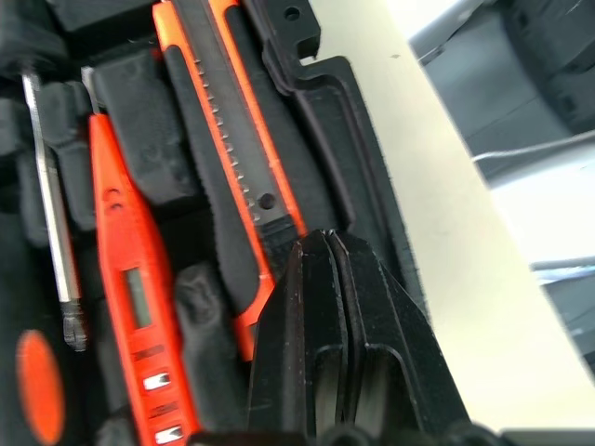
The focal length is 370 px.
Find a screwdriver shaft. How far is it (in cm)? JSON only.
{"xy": [51, 209], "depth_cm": 11.0}
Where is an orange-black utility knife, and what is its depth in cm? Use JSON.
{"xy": [237, 167], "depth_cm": 10.9}
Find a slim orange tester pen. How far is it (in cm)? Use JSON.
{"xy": [133, 297], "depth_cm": 10.4}
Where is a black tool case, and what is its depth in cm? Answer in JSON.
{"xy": [349, 139], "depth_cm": 10.3}
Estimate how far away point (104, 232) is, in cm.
10.5
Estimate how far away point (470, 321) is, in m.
0.119
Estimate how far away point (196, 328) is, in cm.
10.1
